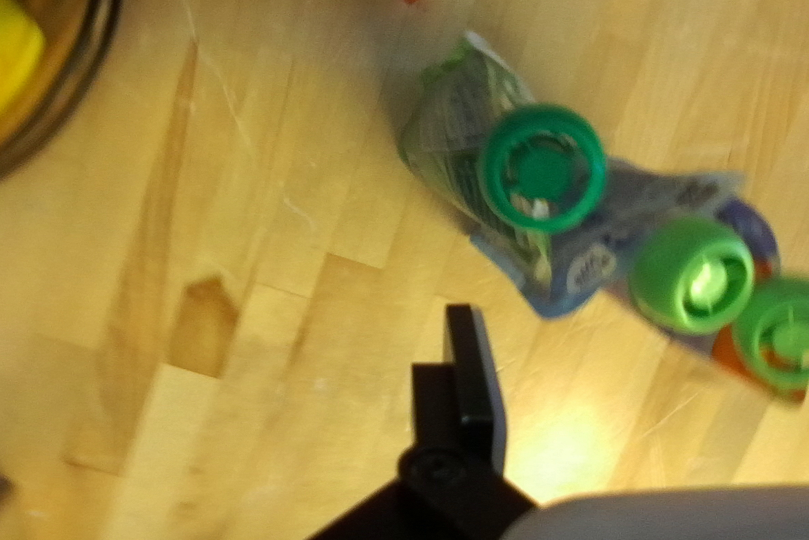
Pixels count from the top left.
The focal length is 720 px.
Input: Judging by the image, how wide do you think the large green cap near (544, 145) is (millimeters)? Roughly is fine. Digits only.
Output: 32
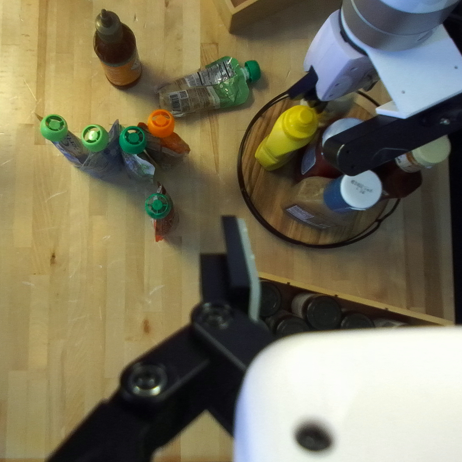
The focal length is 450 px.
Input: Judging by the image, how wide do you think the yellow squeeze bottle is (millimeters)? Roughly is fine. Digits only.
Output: 42
